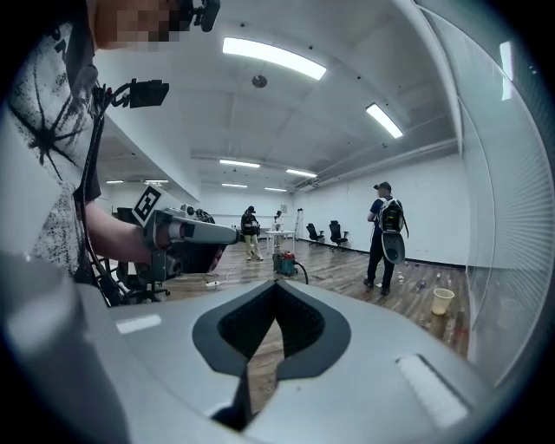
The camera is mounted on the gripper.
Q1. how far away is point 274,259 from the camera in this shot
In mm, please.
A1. Close to 2822 mm.

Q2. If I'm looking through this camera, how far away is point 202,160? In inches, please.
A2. Its depth is about 173.6 in.

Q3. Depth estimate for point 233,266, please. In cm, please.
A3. Maybe 301.6 cm.

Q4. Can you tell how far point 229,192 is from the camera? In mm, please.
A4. 6233 mm or so.

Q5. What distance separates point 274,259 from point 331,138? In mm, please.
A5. The distance is about 3858 mm.

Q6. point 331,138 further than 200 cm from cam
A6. yes

